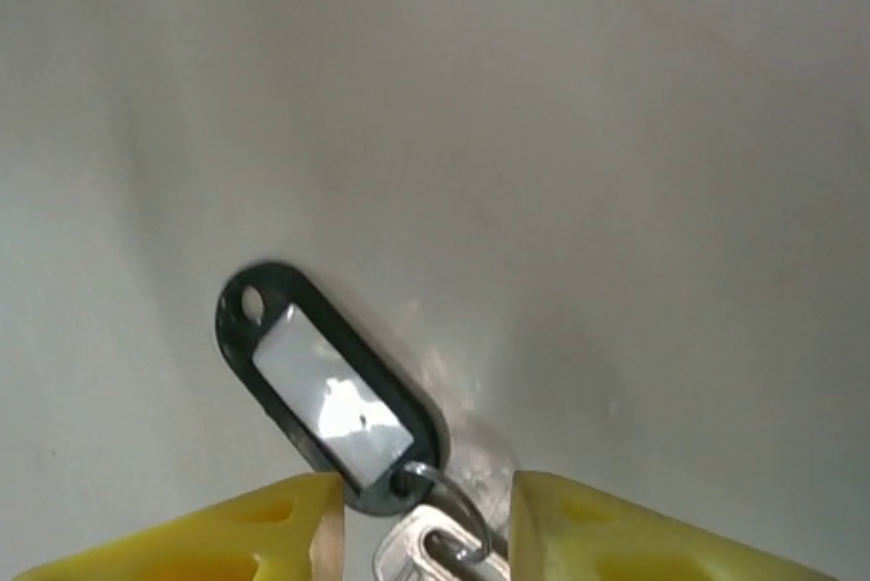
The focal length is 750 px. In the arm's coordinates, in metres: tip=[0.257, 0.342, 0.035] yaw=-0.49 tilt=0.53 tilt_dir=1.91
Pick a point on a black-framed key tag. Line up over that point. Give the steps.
Black-framed key tag: pixel (334, 395)
Where the gripper would land: (487, 444)
Error right in the picture ~ -0.026 m
Error up in the picture ~ 0.004 m
Picture right, in the arm's axes = (cos(yaw), sin(yaw)) = (cos(-0.49), sin(-0.49)) = (0.882, -0.471)
Picture up, in the arm's axes = (-sin(yaw), cos(yaw)) = (0.471, 0.882)
Move = error right * picture right + error up * picture up = -0.026 * (0.882, -0.471) + 0.004 * (0.471, 0.882) = (-0.021, 0.016) m
Goal = tip + move = (0.257, 0.342) + (-0.021, 0.016) = (0.236, 0.358) m
Length of the move = sqrt((-0.021)**2 + 0.016**2) = 0.026 m
Already lined up (within 0.02 m)? 0.026 >= 0.02, so no
